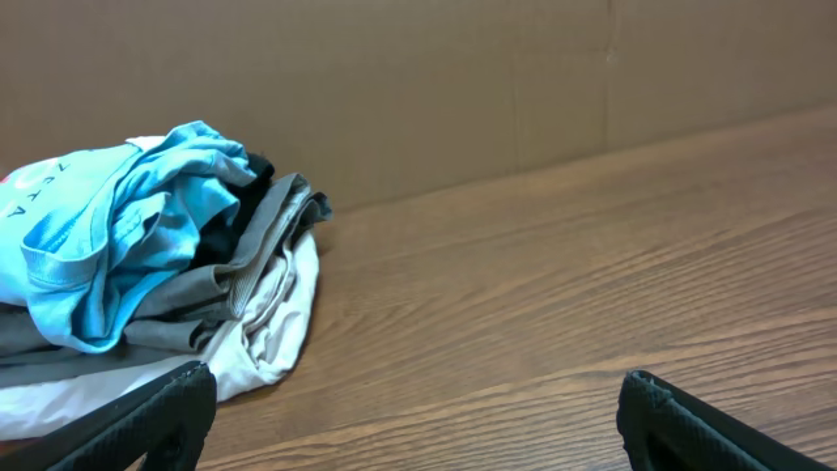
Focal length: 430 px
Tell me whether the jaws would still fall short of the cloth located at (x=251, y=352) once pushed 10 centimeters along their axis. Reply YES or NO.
YES
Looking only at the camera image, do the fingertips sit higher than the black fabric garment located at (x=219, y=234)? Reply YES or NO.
NO
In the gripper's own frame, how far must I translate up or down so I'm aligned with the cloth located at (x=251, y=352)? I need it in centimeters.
16.6 centimeters down
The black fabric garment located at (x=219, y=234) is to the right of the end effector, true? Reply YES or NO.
NO
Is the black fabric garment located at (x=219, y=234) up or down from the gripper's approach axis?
down
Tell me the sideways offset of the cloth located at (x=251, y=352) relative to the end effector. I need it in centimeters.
13.8 centimeters left
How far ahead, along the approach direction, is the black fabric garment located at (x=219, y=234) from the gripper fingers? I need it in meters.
0.249 meters
